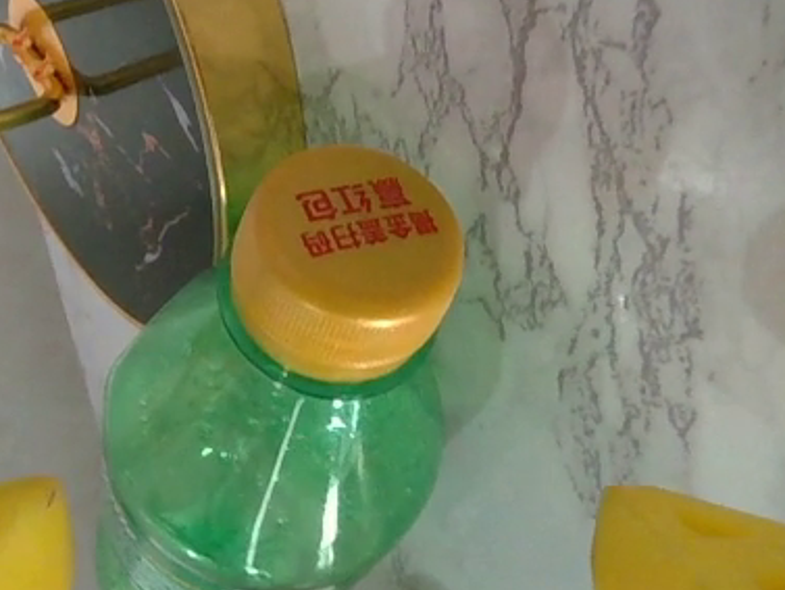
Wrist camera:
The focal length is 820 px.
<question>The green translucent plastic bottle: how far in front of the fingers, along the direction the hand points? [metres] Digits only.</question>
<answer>0.028</answer>
